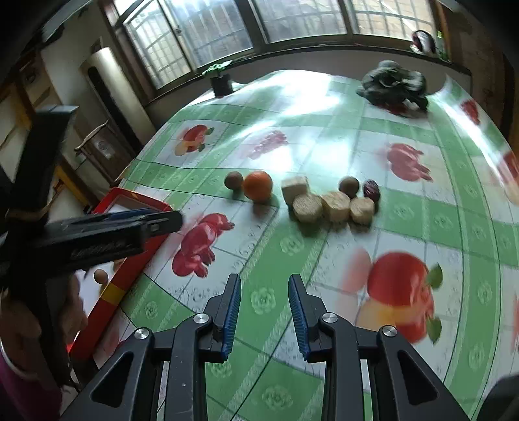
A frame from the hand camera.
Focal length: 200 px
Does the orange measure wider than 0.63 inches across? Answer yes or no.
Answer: Yes
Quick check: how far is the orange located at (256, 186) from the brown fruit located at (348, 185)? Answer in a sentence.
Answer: It comes to 3.8 inches.
